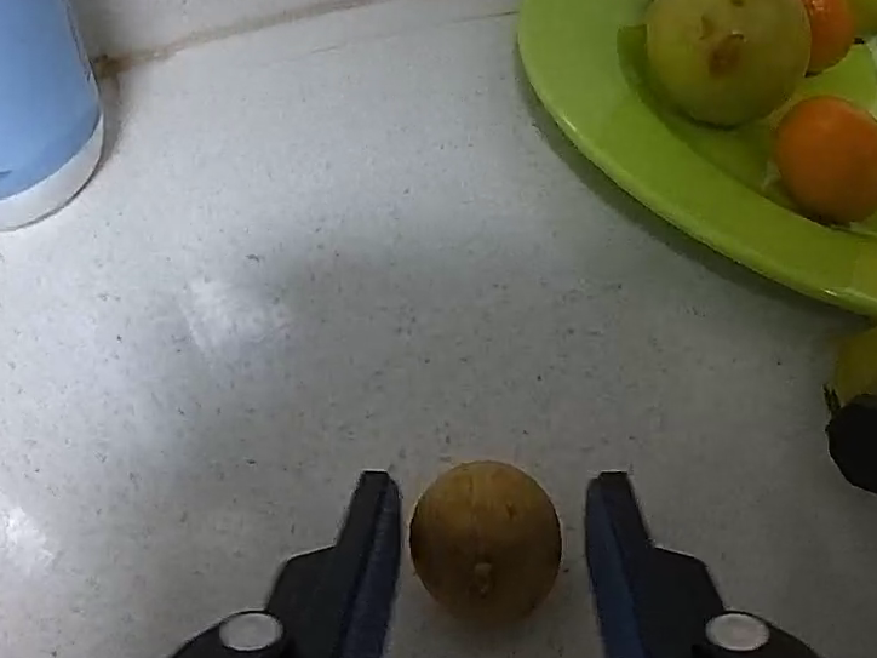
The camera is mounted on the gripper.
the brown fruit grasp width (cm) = 2.7
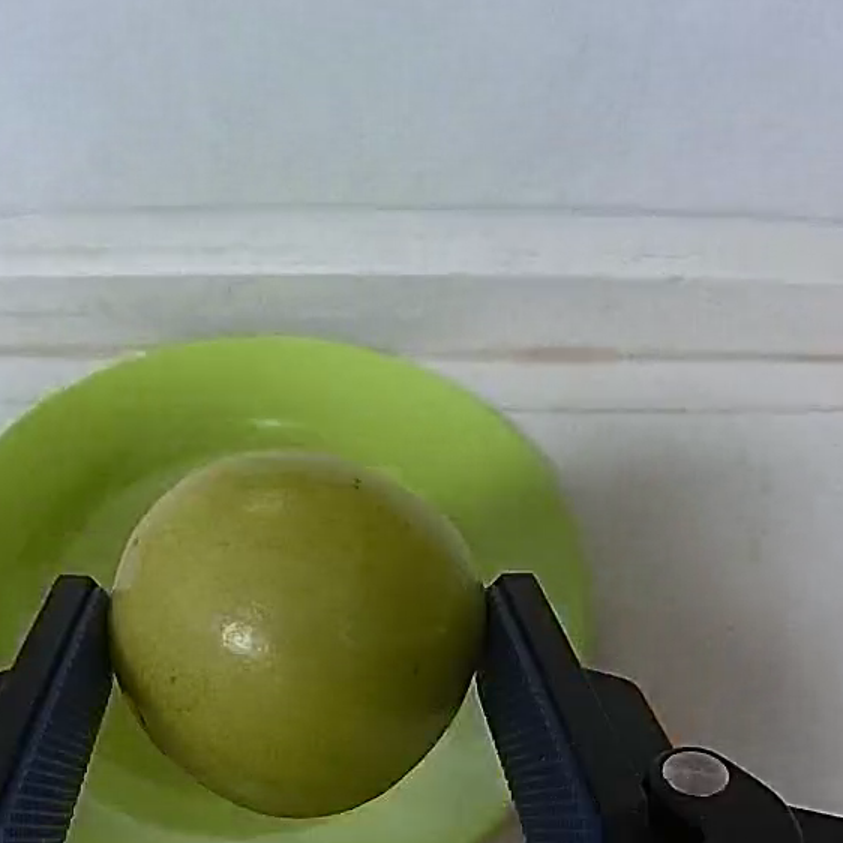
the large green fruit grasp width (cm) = 4.7
